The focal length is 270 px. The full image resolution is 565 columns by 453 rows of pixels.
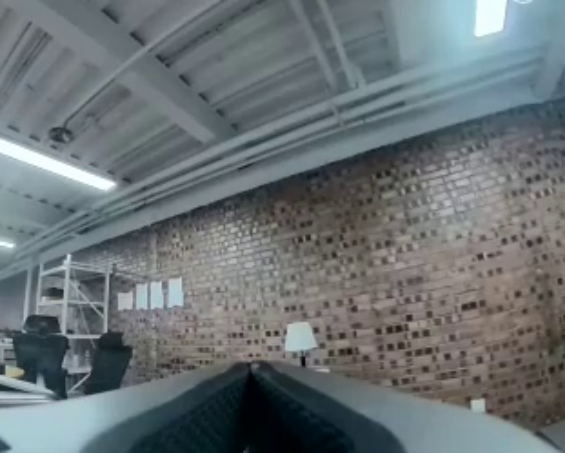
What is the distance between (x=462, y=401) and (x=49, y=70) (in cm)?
365.6

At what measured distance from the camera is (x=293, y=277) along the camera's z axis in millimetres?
2164

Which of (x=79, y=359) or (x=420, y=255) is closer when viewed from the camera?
(x=420, y=255)

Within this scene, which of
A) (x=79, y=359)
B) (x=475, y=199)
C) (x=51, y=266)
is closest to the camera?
(x=475, y=199)

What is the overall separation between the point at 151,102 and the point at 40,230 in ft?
13.319

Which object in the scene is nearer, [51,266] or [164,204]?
[164,204]

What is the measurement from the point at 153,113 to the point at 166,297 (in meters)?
1.795

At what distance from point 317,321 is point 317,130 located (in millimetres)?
1428

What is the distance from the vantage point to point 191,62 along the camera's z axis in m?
1.715

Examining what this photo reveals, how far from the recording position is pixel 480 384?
146.4cm

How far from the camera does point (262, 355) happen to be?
2.099 metres

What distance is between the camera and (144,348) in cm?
258.2

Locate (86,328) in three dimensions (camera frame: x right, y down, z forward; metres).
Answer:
(-2.511, 1.357, 2.929)

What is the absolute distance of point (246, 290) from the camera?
229.6cm

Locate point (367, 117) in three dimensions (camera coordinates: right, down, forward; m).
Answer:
(0.662, -0.823, 1.985)

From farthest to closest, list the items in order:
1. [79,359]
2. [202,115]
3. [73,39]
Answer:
[79,359] > [202,115] > [73,39]

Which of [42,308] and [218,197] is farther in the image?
[42,308]

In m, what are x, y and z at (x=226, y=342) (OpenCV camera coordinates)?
(-0.473, 1.013, 2.247)

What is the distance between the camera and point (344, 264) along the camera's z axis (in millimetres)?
2033

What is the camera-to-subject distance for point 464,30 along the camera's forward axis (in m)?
1.576

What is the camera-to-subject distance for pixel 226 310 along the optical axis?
2325 mm

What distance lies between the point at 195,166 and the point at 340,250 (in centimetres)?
151.3

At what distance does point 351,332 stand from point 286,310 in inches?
20.73
